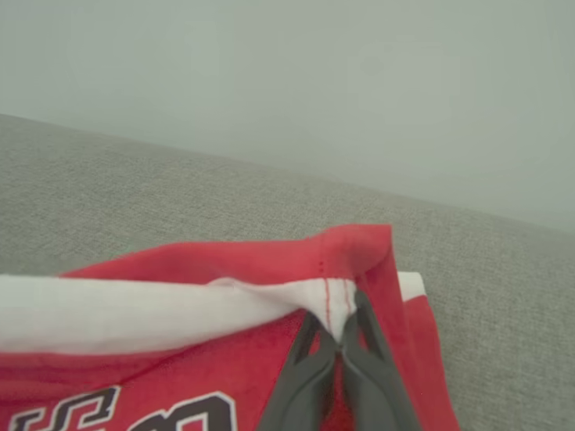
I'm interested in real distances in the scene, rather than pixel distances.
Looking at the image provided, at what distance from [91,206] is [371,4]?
25.9 cm

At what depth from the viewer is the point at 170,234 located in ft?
0.59

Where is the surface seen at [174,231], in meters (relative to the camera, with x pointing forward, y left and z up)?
(0.182, 0.050, -0.007)

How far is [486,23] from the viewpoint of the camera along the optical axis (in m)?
0.28

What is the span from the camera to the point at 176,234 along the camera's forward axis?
18.0cm

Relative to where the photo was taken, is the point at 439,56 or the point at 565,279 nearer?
the point at 565,279

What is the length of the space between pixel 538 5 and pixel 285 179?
0.706 feet

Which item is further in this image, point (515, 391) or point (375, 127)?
point (375, 127)

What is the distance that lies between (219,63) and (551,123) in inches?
12.24

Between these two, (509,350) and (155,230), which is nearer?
(509,350)

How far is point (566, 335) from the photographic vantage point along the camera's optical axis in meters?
0.11

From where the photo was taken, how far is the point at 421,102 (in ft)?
1.11

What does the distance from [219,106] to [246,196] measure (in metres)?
0.27

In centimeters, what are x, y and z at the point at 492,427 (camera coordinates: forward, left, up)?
(9.3, -5.6, -5.8)

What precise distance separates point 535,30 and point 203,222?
26.3 centimetres

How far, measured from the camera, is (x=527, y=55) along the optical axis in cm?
27.6

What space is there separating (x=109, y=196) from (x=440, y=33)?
0.26 metres

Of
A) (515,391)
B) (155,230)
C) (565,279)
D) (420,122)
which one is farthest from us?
(420,122)

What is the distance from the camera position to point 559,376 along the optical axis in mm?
102

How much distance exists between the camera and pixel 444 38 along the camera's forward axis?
0.30 m

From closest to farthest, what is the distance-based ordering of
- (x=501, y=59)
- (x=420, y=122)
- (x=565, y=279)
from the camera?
(x=565, y=279), (x=501, y=59), (x=420, y=122)

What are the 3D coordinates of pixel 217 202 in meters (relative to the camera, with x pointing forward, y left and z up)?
(0.199, 0.034, 0.006)

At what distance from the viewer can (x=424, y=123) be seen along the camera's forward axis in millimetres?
345
